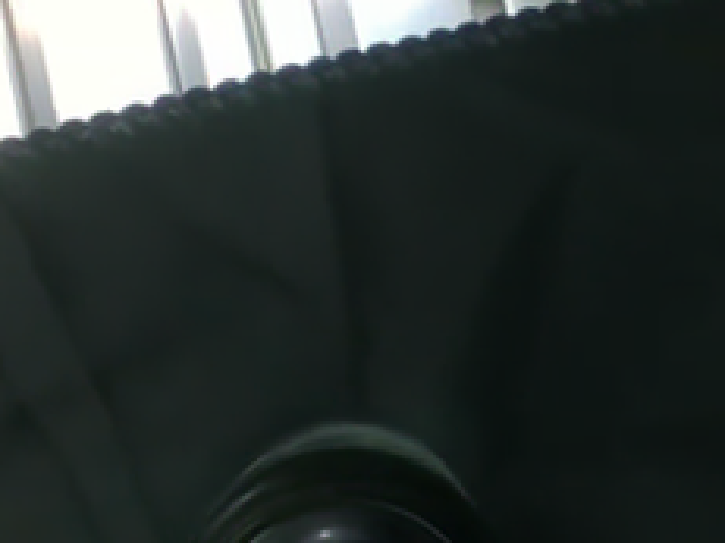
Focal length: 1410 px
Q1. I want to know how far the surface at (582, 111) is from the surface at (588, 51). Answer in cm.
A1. Approximately 1.5cm.

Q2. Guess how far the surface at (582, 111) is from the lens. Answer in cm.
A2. Somewhere near 35.7cm.

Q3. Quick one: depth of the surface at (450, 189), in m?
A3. Roughly 0.356m from the viewpoint.

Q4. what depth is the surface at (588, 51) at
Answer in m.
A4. Its depth is about 0.358m.

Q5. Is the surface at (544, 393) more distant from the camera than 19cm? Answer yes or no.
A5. Yes.

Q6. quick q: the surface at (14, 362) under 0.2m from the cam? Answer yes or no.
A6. No.

